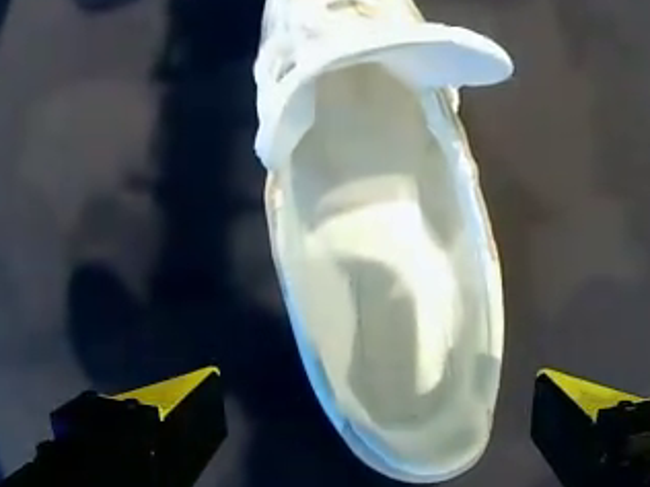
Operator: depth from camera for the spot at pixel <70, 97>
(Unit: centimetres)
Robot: about 27.5cm
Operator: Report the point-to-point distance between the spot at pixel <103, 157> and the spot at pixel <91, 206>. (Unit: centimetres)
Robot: about 3.5cm
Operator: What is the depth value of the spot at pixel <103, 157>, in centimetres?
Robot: about 26.9cm
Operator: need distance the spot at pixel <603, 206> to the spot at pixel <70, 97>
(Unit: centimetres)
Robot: about 39.0cm
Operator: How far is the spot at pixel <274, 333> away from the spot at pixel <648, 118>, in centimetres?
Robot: about 30.5cm
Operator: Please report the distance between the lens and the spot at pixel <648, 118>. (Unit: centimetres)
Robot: about 24.4cm
